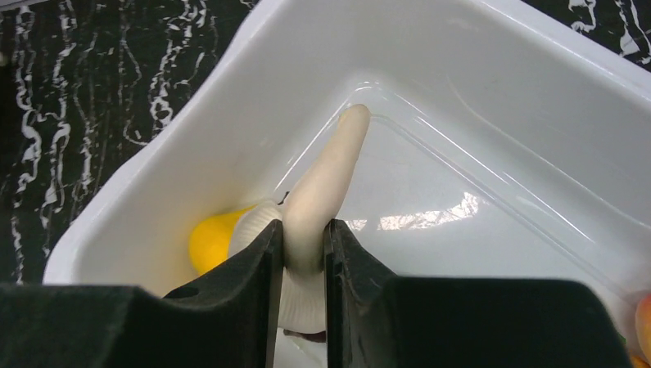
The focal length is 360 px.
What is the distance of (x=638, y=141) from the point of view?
7.79 inches

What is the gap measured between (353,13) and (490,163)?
0.568ft

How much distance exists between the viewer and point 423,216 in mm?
319

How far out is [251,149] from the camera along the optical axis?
0.29 m

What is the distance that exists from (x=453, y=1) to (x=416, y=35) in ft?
0.17

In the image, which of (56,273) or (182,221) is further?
(182,221)

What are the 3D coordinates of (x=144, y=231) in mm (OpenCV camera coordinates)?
(-130, 34, 253)

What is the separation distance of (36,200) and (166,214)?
251 millimetres

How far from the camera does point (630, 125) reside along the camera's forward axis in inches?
7.56

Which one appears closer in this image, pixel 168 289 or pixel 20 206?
pixel 168 289

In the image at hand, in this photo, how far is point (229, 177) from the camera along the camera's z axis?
0.963ft

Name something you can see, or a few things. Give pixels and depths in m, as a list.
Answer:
- pale mushroom (331, 169): 0.143 m
- tub (501, 100): 0.254 m

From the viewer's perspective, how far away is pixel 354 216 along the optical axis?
32.8 cm

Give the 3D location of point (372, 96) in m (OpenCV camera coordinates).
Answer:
(0.046, -0.084, 0.343)

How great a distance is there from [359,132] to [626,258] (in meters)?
0.27

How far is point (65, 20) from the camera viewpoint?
0.43 m

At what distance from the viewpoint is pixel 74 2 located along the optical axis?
434 millimetres

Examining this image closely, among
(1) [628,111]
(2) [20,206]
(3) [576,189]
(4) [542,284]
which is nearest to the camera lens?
(4) [542,284]
